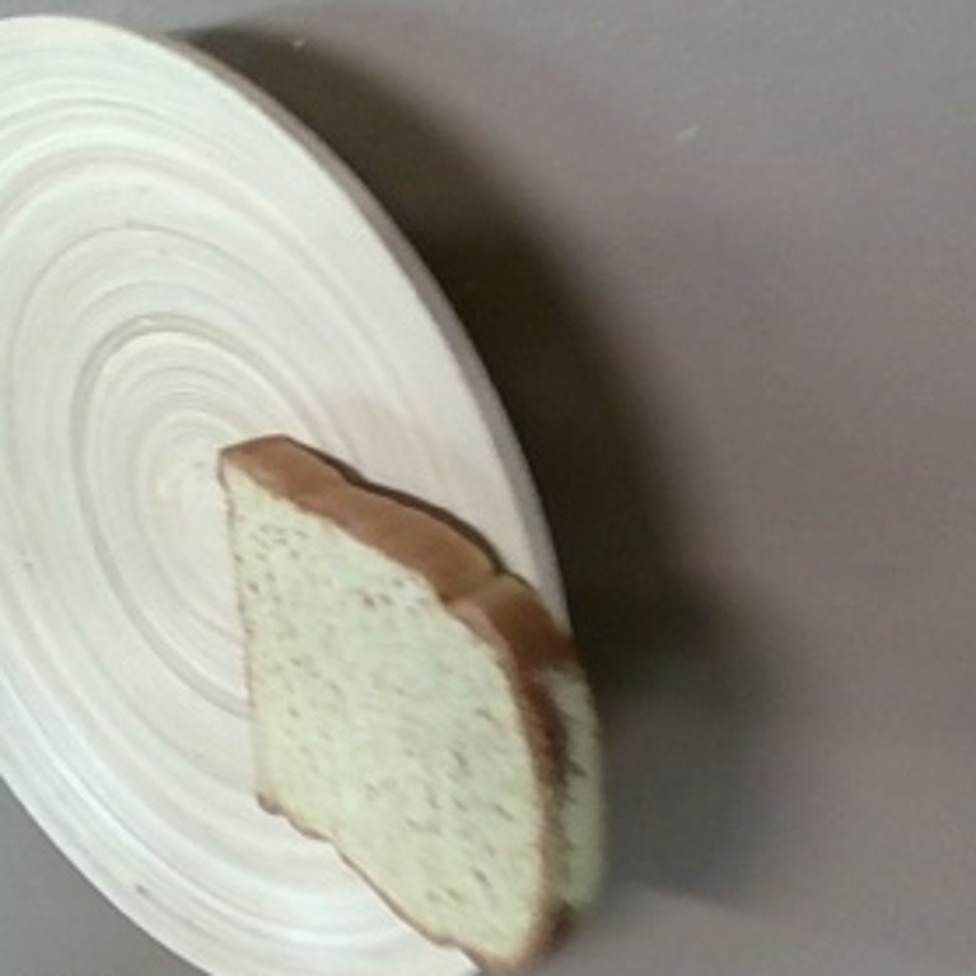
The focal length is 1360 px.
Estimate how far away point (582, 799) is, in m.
0.294
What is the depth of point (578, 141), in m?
0.306
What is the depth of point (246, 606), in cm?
37.8
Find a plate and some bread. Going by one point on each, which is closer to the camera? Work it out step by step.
Plate: pixel (113, 274), depth ≈ 38.1 cm
Bread: pixel (425, 715), depth ≈ 31.6 cm
Comparison: 31.6 < 38.1
Answer: bread
